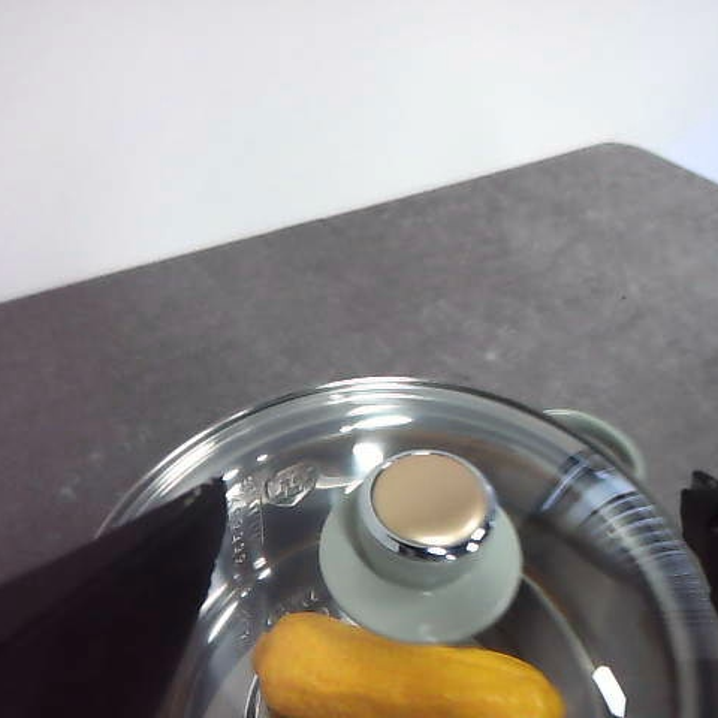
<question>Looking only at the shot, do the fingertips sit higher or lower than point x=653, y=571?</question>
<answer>In the shot, the fingertips appear higher than point x=653, y=571.</answer>
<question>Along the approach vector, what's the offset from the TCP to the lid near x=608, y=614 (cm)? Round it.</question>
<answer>About 15 cm.</answer>
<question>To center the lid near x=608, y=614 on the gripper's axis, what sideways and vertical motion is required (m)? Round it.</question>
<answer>Go 0.07 m to the right and 0.16 m down.</answer>
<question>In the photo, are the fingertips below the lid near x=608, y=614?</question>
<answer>No.</answer>
